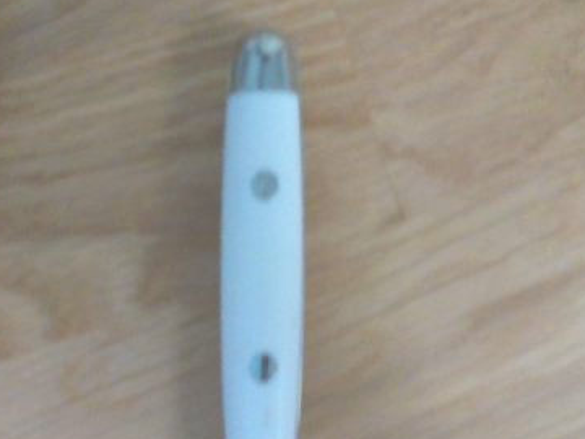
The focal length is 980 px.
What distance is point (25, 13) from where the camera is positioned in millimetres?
194

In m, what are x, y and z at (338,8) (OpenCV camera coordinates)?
(0.009, -0.042, 0.198)

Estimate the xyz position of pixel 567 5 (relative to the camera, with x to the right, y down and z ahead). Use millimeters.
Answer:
(54, -42, 200)

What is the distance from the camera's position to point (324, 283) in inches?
7.71

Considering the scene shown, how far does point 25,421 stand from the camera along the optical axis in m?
0.19

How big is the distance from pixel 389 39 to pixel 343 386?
0.227 feet

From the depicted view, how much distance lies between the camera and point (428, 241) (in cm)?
19.7

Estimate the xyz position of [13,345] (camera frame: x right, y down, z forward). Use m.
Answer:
(-0.055, 0.025, 0.192)

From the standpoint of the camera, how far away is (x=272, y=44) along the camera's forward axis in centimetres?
18.6

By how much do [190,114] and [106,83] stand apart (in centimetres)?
1.8

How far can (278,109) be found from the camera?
182 millimetres

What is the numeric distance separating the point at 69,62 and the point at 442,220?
8.0 centimetres

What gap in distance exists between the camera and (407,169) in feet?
0.65

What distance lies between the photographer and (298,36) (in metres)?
0.20

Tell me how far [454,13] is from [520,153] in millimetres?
31

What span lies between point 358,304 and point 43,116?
0.239 feet

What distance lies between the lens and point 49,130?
194 mm

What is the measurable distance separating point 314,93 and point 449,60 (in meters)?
0.03
